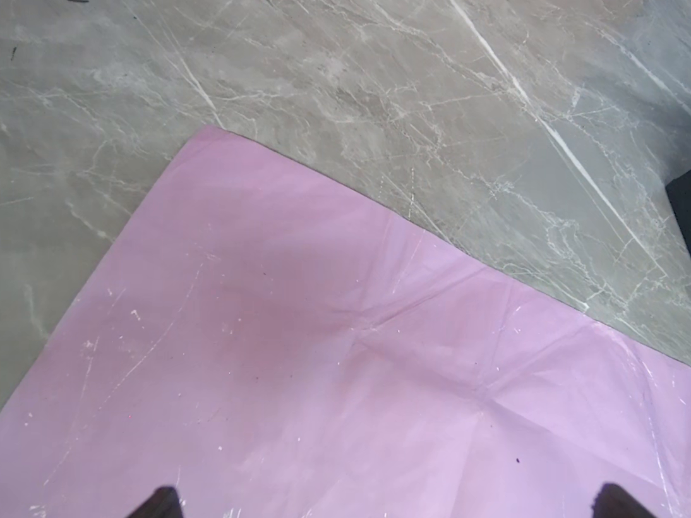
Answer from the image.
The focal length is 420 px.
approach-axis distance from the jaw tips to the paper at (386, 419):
10.3 cm
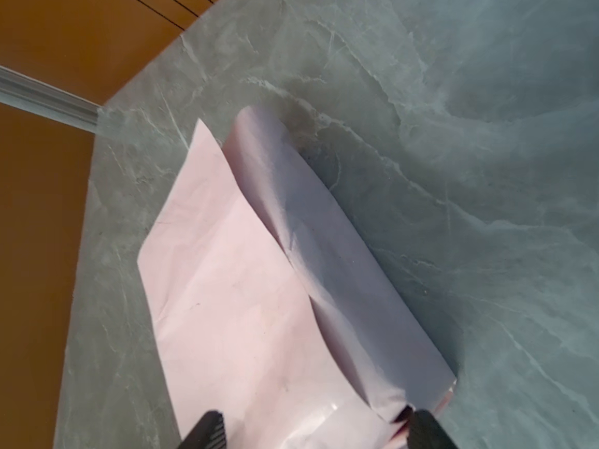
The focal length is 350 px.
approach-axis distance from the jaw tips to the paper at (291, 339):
5.5 cm
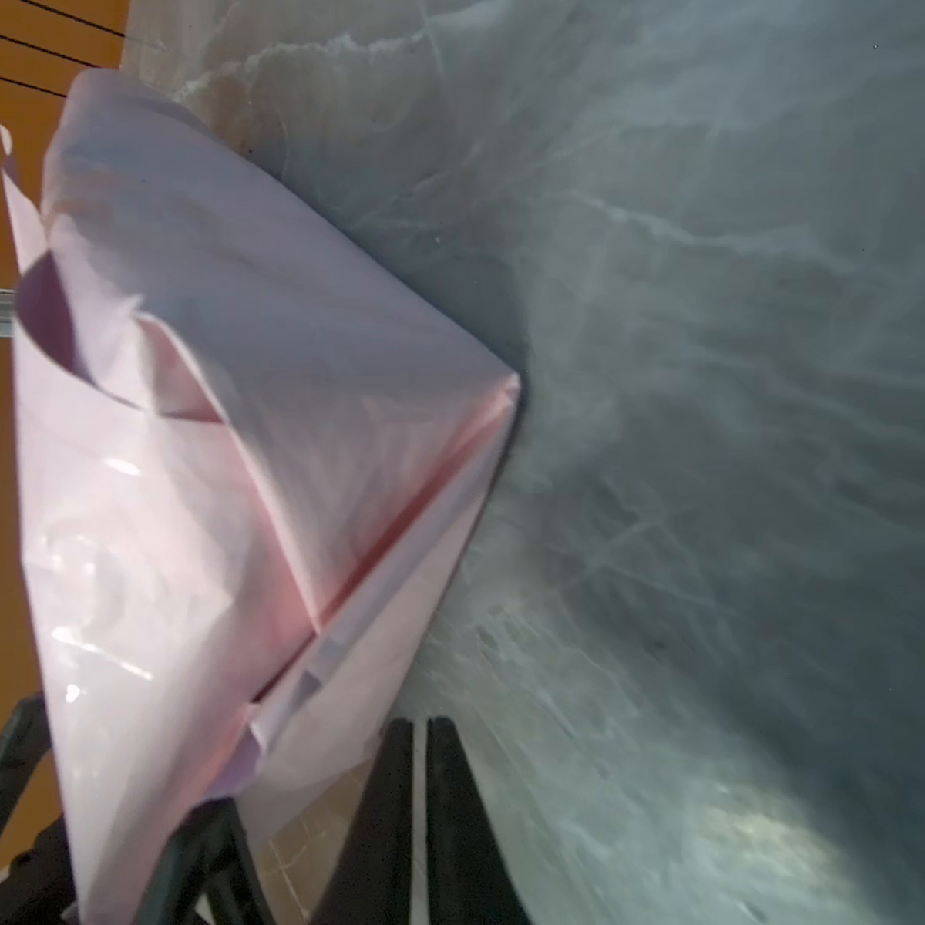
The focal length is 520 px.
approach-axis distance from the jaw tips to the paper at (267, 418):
0.8 cm
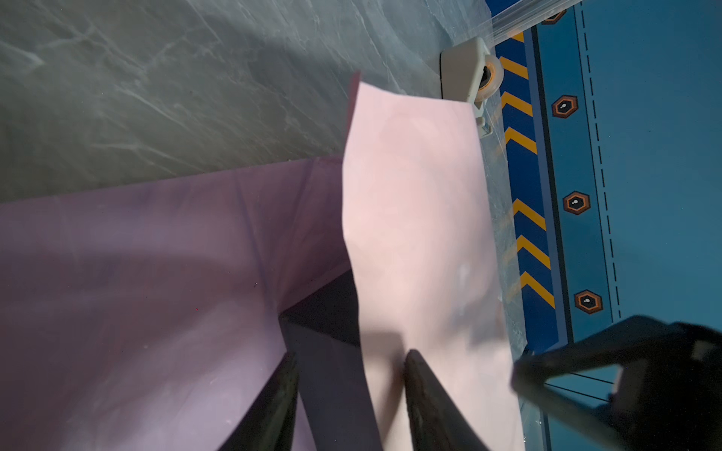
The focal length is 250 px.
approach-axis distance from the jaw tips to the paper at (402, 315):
0.9 cm
